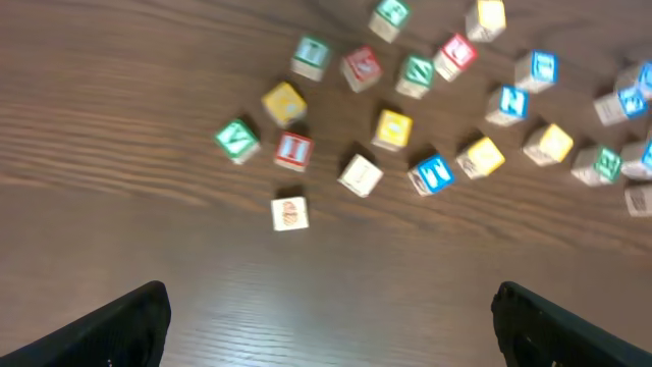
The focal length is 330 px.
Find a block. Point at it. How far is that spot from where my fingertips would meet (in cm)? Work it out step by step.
Where the fingertips would meet: at (324, 301), depth ≈ 9.5 cm
Block: at (361, 176), depth ≈ 32.9 cm
Forward = object depth − fingertip depth = 32.9 − 9.5 = 23.4 cm
Right of the fingertips ≈ 3.4 cm
Down from the fingertips ≈ -4.1 cm
Total distance = √(forward² + right² + down²) = √(23.4² + 3.4² + (-4.1)²) = 24.0 cm
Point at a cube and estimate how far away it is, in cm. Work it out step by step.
Pixel: (236, 139)
Opposite edges: (225, 126), (250, 156)
Apparent span = √((250 − 225)² + (156 − 126)²) = 39 px
Physical span ≈ 3.7 cm
Depth = focal length × physical span ÷ apparent span = 330 × 3.7 ÷ 39 = 31.3 cm
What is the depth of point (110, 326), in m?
0.073
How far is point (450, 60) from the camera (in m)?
0.355
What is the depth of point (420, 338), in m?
0.347
